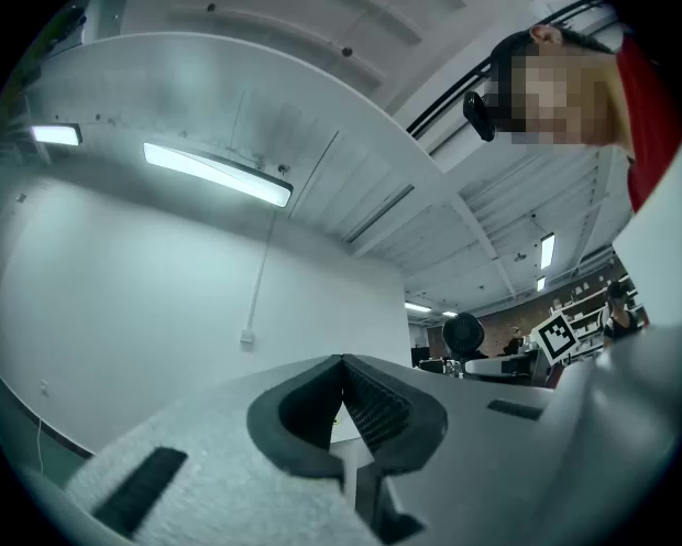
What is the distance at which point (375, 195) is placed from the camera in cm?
153.9

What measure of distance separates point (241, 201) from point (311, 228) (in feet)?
2.805

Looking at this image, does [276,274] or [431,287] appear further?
[431,287]

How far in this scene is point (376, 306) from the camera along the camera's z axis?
204.4cm

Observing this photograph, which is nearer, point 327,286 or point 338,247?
point 327,286

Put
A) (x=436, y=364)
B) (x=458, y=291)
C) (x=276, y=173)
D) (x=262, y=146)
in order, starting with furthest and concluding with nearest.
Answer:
(x=458, y=291)
(x=436, y=364)
(x=276, y=173)
(x=262, y=146)

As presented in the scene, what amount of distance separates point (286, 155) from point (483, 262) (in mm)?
3497

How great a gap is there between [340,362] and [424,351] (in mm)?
5539

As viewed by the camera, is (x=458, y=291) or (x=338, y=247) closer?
(x=338, y=247)

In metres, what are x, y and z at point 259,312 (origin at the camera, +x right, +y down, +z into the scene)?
(-0.669, 0.320, 1.254)

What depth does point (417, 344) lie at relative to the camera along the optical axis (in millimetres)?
5147

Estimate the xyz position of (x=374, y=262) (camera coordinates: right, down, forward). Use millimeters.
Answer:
(493, -154, 2401)

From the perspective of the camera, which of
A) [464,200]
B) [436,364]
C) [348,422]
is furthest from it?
[436,364]

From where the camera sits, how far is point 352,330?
1.690 m

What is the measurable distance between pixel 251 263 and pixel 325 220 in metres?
0.947

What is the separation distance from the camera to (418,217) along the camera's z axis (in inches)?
71.21

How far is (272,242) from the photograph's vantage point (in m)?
1.578

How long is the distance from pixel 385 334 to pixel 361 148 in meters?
1.960

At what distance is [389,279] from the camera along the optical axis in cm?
245.1

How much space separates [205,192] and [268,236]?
85.7 centimetres

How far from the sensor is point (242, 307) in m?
1.191

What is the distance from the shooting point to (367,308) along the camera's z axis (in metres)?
1.942

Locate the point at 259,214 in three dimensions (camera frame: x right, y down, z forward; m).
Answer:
(-0.875, -0.632, 1.614)
